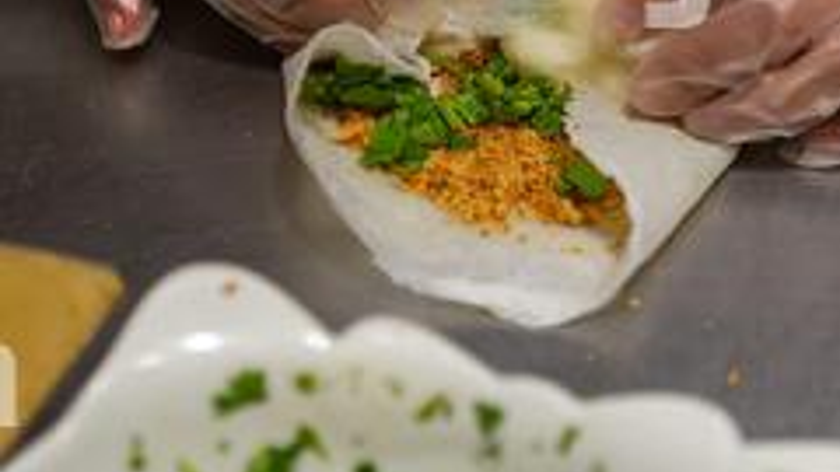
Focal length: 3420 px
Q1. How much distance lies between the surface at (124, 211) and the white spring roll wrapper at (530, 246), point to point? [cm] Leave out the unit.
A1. 13.8

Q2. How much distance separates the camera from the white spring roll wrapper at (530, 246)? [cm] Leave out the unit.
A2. 111.0

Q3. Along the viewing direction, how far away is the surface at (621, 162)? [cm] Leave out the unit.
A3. 112.4

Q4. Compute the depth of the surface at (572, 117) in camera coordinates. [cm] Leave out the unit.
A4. 114.7

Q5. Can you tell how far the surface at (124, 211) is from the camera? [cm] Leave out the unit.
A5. 113.8

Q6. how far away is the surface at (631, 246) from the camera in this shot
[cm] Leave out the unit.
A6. 109.5

